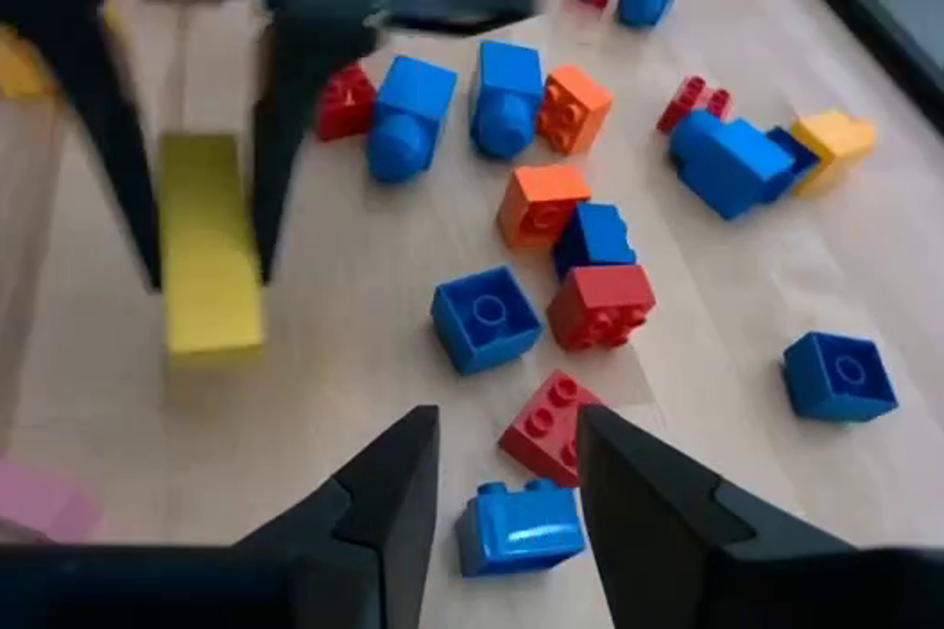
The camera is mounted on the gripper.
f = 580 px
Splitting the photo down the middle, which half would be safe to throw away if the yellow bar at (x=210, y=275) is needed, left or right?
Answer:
right
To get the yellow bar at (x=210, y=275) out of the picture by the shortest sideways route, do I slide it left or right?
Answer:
left
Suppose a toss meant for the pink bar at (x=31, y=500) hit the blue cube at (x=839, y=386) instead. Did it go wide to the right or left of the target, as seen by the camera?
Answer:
right
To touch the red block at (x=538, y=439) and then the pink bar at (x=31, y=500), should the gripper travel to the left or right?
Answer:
left
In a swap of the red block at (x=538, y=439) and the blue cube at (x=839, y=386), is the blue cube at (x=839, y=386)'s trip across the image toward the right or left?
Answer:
left
